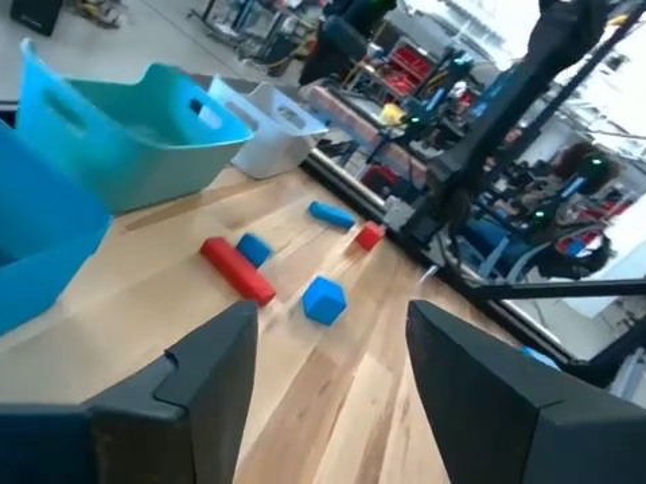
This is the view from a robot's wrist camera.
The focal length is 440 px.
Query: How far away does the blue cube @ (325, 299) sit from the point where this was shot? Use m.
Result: Close to 0.401 m.
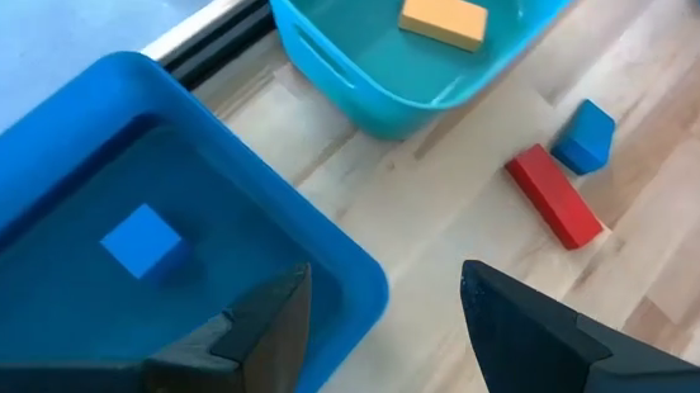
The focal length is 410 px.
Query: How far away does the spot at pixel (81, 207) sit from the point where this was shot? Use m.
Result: Close to 0.246 m.
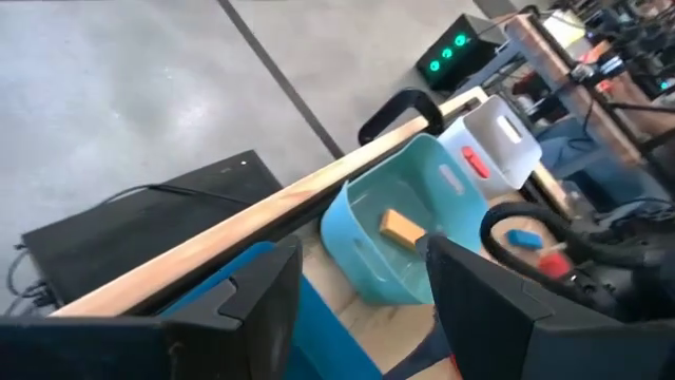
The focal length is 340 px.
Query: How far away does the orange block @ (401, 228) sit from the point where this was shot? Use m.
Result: Close to 0.419 m.
